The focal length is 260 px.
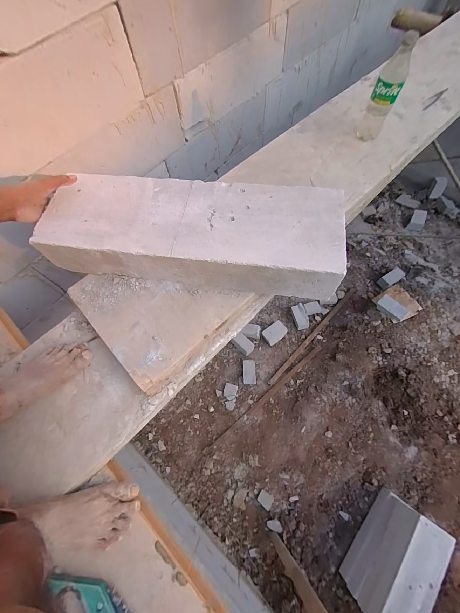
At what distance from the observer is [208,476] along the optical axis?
1.99 m

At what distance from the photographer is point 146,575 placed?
1.378 ft

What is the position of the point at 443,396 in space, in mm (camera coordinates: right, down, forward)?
(1488, 636, 1875)

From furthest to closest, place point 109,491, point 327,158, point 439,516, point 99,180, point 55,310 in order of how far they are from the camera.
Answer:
point 439,516, point 55,310, point 327,158, point 99,180, point 109,491

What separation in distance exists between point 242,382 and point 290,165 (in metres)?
1.81

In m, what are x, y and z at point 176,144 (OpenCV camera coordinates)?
(-0.230, -0.691, 1.105)

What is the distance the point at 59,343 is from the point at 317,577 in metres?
2.18

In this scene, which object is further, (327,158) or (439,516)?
(439,516)

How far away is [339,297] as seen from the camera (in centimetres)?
249.3

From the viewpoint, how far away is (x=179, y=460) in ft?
6.67

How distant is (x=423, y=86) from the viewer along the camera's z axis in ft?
2.91

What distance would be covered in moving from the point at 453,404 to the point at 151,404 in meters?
2.24

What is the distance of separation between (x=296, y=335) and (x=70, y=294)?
2.07 meters

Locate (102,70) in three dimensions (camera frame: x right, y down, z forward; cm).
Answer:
(-35.8, -65.5, 71.5)

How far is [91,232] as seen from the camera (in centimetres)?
49.9

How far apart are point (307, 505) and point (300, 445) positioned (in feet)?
1.22

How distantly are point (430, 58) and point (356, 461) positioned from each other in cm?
217.3

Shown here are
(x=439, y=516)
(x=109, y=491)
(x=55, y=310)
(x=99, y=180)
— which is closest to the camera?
(x=109, y=491)

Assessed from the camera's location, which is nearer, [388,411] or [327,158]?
[327,158]

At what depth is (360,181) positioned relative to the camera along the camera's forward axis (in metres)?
0.69

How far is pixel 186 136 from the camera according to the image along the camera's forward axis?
3.497 feet

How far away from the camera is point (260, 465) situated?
1.95 metres
